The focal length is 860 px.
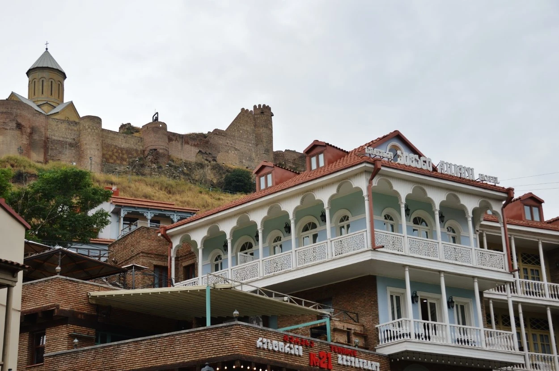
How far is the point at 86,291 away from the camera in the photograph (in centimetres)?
2778

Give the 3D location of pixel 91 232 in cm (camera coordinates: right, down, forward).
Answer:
(-1072, 268, 4869)

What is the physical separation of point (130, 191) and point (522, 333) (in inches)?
1944

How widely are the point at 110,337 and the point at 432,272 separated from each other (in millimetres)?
11003

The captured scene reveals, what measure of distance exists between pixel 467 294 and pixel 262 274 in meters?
7.50

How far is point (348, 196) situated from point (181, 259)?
908 cm

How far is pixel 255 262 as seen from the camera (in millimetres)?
30578

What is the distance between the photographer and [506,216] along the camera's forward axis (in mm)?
37969

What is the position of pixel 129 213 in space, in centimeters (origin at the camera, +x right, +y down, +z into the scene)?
(-935, 177, 5350)

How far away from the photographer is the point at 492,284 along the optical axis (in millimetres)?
30906

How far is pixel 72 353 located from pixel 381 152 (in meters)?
12.1

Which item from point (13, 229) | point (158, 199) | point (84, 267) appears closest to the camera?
point (13, 229)

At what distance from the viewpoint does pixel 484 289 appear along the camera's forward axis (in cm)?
3162

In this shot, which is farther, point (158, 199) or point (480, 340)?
point (158, 199)

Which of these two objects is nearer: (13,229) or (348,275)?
(13,229)

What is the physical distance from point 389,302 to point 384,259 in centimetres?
205

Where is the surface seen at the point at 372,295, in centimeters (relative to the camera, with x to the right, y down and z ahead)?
(309, 367, 2852)

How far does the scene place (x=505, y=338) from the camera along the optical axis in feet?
96.1

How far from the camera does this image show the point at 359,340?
90.4 feet

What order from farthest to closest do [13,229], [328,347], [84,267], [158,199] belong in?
1. [158,199]
2. [84,267]
3. [328,347]
4. [13,229]

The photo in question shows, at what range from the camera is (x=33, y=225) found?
159ft

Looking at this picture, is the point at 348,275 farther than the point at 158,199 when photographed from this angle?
No

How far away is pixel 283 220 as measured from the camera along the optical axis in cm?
3216
